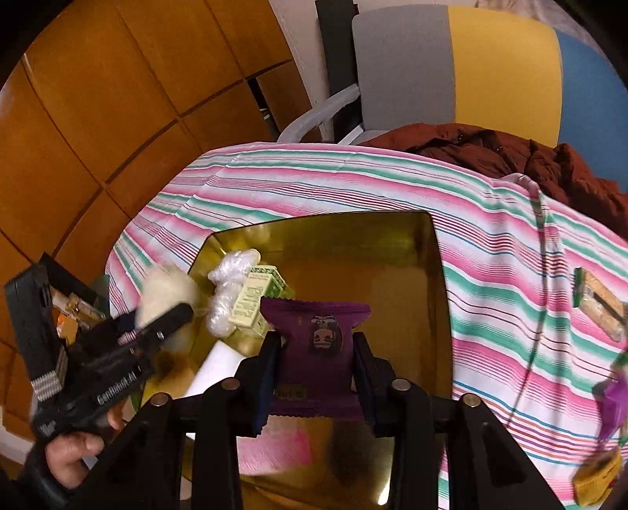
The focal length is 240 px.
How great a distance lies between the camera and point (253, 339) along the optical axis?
0.243 meters

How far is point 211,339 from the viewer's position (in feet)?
0.842

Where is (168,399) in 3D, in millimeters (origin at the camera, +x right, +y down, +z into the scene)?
(-50, 47, 60)

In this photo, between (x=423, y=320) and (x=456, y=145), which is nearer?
(x=423, y=320)

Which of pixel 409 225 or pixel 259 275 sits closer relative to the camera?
pixel 409 225

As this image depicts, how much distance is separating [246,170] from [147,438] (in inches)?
21.14

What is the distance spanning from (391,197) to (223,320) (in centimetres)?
25.9

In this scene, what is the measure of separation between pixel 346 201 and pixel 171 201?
0.506m

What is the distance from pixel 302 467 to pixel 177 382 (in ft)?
0.516

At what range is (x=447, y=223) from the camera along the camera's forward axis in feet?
0.847

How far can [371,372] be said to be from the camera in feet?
0.270

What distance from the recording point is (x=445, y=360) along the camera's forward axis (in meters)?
0.141

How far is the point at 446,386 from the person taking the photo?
0.126 meters

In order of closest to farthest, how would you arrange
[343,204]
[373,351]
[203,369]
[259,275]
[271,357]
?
[271,357]
[203,369]
[373,351]
[259,275]
[343,204]

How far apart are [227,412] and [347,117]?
1131mm

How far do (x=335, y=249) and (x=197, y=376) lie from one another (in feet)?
0.661

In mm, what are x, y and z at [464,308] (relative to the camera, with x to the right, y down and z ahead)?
(147, 50, 198)

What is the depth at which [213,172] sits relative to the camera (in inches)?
22.81

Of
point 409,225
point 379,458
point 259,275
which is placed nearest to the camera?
point 379,458

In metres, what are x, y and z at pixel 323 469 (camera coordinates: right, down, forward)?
(0.008, 0.178, 0.141)

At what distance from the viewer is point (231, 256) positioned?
0.936 feet

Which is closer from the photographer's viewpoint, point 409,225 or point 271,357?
point 271,357

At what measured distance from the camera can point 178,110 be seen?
0.709 meters
